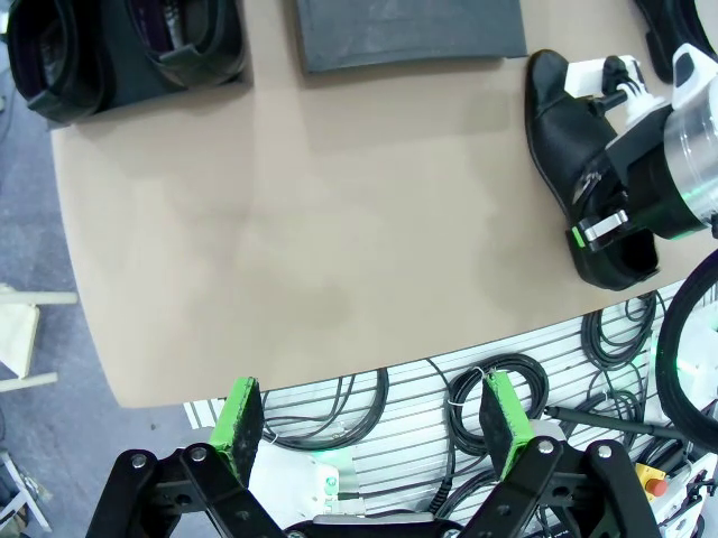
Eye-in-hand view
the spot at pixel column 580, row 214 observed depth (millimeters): 353
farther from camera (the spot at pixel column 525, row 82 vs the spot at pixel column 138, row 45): spot at pixel column 525, row 82
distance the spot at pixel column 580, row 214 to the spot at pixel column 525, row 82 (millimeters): 164
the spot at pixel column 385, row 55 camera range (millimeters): 325
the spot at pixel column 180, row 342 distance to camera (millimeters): 412
